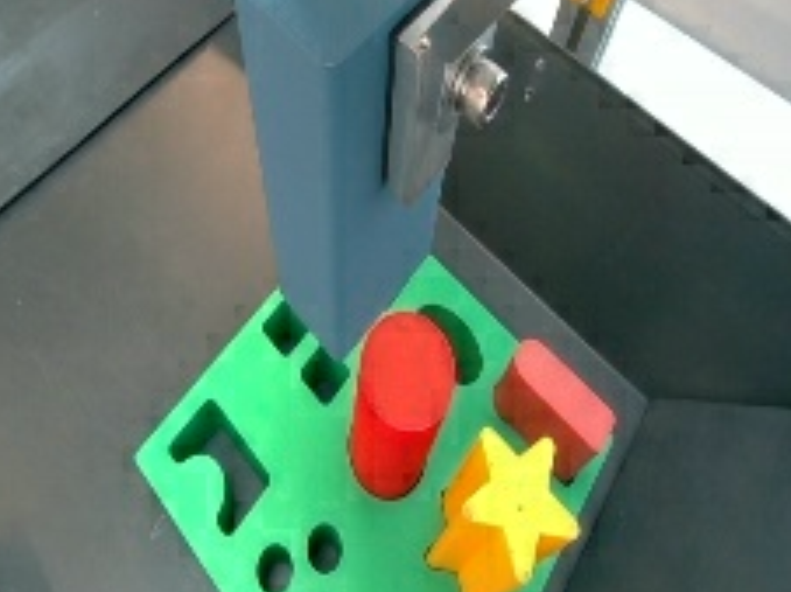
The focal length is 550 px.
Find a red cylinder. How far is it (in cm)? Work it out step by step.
Location: (407, 373)
Endpoints: (386, 499), (417, 316)
Size in the image = √((417 − 386)² + (499 − 316)²) = 186 px
Actual size ≈ 10.4 cm
Depth = focal length × actual size / size in the image = 550 × 10.4 / 186 = 30.8 cm
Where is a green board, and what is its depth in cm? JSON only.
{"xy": [274, 404], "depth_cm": 37.4}
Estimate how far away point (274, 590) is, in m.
0.36
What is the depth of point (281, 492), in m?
0.35
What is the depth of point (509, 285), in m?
0.47
